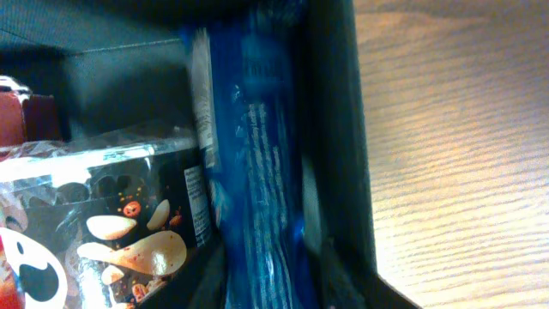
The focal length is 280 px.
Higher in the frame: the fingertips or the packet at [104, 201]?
The packet at [104, 201].
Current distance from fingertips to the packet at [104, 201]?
5.7cm.
